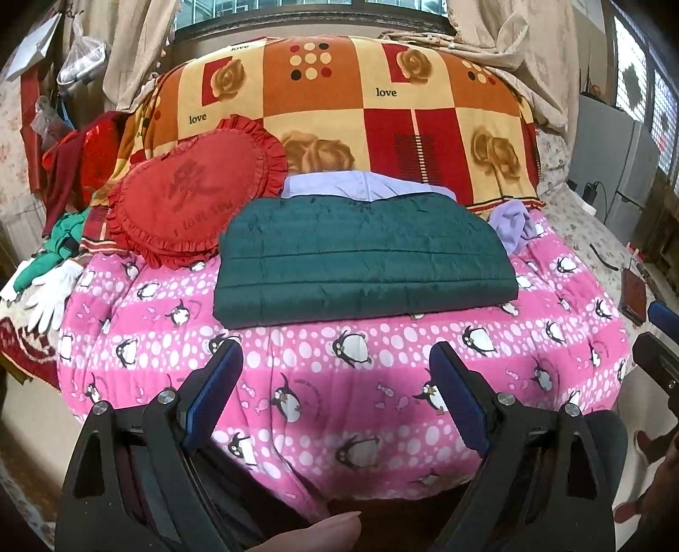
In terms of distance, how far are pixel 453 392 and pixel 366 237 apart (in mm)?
311

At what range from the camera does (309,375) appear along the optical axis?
0.997 feet

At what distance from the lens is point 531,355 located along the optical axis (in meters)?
0.314

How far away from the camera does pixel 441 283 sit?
13.31 inches

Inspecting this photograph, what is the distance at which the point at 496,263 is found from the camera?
1.190ft

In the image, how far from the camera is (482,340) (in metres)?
0.339

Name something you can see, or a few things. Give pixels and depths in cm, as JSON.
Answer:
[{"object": "pink penguin-print blanket", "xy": [339, 382], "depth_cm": 30.0}, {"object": "lilac garment", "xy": [360, 184], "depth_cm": 57.1}, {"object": "red heart-shaped cushion", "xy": [191, 191], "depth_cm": 47.6}]

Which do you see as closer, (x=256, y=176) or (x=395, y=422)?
(x=395, y=422)

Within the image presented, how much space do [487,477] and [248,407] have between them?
0.940 ft

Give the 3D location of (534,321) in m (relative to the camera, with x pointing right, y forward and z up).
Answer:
(0.351, 0.361, -0.077)

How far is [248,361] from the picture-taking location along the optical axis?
0.310m

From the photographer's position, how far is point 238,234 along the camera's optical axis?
38.0cm

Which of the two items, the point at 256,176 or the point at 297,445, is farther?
the point at 256,176

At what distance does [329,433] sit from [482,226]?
423 millimetres

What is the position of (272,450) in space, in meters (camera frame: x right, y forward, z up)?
(-0.072, 0.241, -0.194)

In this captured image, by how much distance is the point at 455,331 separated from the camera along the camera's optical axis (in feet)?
1.154

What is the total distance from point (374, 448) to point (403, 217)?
0.363 meters

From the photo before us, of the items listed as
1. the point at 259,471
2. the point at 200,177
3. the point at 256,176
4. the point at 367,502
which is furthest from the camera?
the point at 256,176
